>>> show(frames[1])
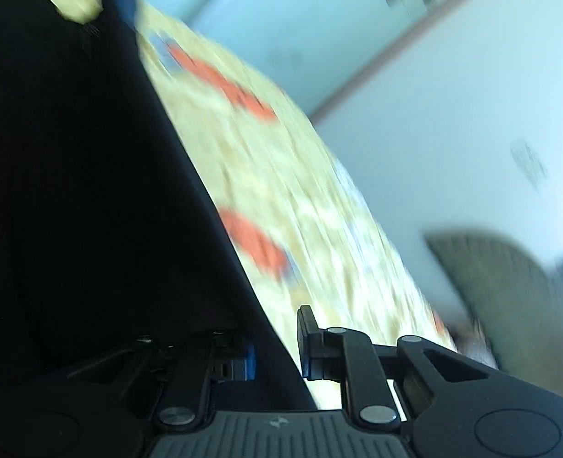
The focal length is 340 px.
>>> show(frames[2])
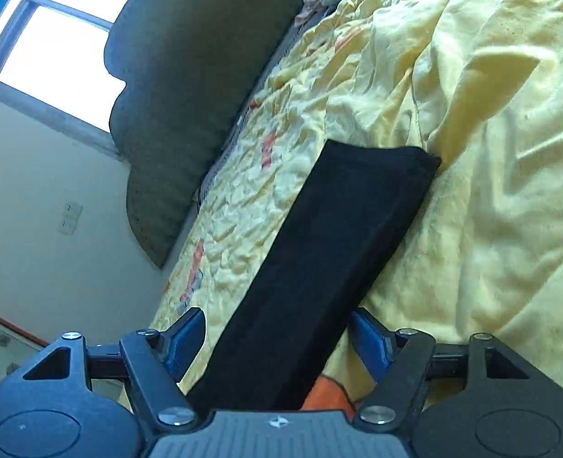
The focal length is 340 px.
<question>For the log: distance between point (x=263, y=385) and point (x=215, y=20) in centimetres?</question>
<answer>Best guess: 168.9 centimetres.</answer>
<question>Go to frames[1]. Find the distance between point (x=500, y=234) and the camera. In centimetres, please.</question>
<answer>Estimated at 115.5 centimetres.</answer>
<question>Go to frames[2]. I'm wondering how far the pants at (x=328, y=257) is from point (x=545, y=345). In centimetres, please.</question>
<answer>Roughly 13.7 centimetres in a straight line.</answer>
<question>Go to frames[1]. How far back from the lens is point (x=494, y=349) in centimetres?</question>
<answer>Point (x=494, y=349) sits about 109.3 centimetres away.</answer>
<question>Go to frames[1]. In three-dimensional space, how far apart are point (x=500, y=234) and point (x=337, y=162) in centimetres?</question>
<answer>They're about 91.9 centimetres apart.</answer>
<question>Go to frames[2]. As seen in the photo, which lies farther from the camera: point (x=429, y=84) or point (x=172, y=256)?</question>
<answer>Point (x=172, y=256) is more distant.</answer>
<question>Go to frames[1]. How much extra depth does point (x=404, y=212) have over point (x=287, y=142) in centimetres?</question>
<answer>It's 89.1 centimetres farther away.</answer>
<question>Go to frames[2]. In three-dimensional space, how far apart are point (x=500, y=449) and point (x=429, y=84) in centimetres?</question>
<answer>I'd say 19.0 centimetres.</answer>
